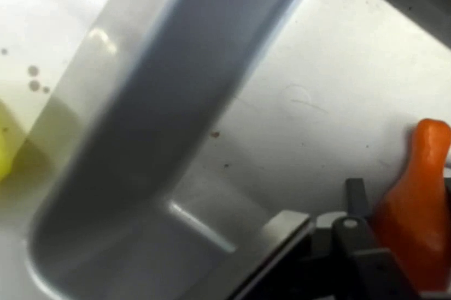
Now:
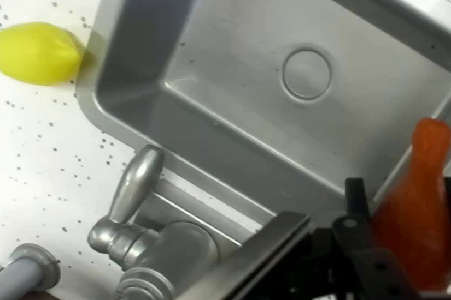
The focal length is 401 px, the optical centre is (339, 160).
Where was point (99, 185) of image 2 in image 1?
out of view
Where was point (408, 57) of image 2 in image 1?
out of view
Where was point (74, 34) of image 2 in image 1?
[3, 104]
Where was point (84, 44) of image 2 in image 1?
[23, 128]
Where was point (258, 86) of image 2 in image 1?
hidden
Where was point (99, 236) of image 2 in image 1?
out of view
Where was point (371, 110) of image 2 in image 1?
out of view
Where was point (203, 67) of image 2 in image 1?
[248, 179]
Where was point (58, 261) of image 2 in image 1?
out of view
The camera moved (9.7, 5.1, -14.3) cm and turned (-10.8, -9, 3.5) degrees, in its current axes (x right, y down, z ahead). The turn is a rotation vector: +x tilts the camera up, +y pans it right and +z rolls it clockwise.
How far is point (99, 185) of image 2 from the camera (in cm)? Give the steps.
Match in image 1: out of view, so can't triangulate
Depth ≈ 30.6 cm
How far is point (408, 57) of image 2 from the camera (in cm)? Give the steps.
Match in image 1: out of view, so can't triangulate
Depth ≈ 29.5 cm
